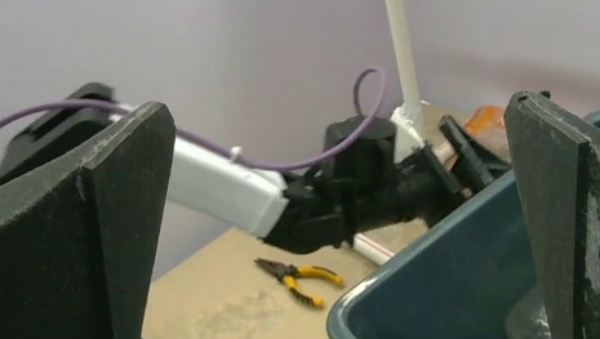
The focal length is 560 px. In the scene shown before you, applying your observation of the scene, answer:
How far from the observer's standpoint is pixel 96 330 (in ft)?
0.36

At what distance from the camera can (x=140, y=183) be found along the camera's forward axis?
0.407 ft

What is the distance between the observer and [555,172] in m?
0.10

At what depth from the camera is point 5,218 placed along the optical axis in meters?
0.08

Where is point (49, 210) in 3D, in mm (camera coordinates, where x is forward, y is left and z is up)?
(91, 40, -6)

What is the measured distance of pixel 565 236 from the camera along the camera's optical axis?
0.332 ft

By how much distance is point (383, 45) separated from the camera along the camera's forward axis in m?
0.96

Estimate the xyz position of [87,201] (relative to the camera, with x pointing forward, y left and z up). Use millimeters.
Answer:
(101, 38, -6)

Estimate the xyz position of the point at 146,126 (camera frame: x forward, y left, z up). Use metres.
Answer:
(0.128, 0.035, 0.010)

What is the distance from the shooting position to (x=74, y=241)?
3.91 inches

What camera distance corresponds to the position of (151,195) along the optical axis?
5.15 inches

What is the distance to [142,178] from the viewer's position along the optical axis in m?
0.12
